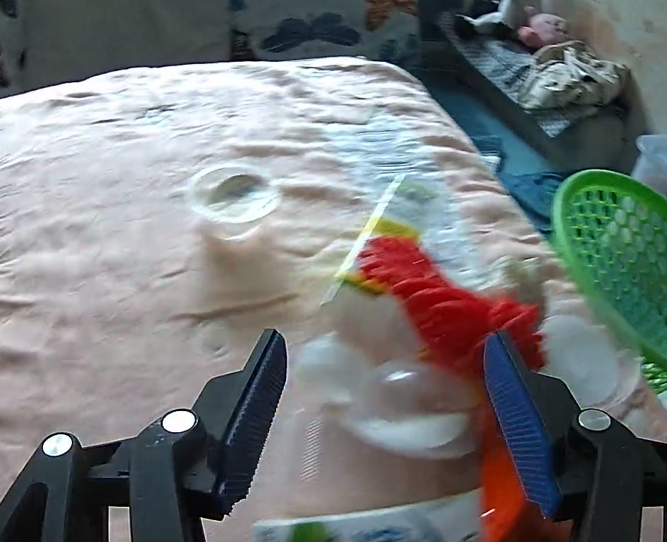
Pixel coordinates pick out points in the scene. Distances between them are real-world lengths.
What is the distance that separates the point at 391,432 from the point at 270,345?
0.103m

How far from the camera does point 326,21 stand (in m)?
1.028

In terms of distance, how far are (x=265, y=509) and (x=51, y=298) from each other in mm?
204

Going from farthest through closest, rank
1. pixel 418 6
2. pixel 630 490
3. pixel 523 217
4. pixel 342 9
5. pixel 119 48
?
1. pixel 418 6
2. pixel 342 9
3. pixel 119 48
4. pixel 523 217
5. pixel 630 490

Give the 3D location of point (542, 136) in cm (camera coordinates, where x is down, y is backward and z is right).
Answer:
(-34.0, -97.8, 53.3)

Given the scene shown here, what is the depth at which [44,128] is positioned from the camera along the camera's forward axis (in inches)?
15.46

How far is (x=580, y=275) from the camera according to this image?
31.2cm

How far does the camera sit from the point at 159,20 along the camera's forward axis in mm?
894

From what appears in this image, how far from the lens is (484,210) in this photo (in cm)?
37.0

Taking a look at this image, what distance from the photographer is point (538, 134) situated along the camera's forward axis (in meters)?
0.993

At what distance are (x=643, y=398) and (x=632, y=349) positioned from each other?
4.3 centimetres

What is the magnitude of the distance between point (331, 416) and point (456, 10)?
4.649 feet

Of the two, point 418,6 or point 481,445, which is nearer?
point 481,445

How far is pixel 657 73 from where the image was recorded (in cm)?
79.4

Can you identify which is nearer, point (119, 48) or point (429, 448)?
point (429, 448)

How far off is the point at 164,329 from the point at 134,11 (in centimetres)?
98.4

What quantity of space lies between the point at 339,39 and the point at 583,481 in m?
1.205

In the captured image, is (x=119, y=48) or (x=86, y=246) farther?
(x=119, y=48)

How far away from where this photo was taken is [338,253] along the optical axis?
1.059 feet

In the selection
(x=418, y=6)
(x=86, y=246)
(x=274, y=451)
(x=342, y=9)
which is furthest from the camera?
(x=418, y=6)

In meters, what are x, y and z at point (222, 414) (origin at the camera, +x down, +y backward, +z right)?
(0.030, -0.086, -0.024)

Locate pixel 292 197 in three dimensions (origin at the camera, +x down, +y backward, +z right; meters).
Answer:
(-0.061, -0.358, -0.035)

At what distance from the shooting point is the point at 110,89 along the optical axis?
45.6 cm
